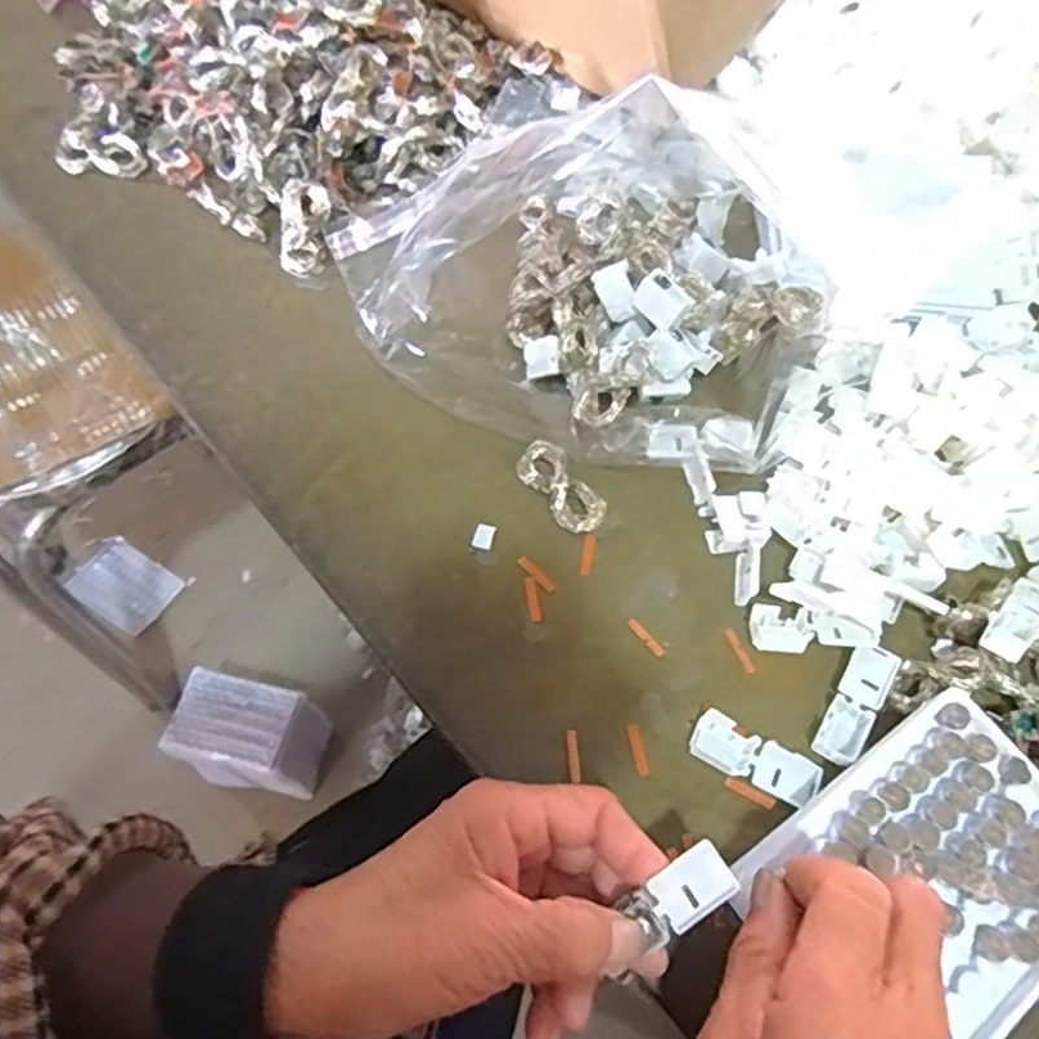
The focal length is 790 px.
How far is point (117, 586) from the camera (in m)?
1.072
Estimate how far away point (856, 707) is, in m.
0.347
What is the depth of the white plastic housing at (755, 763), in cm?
33.9
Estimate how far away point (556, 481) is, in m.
0.381
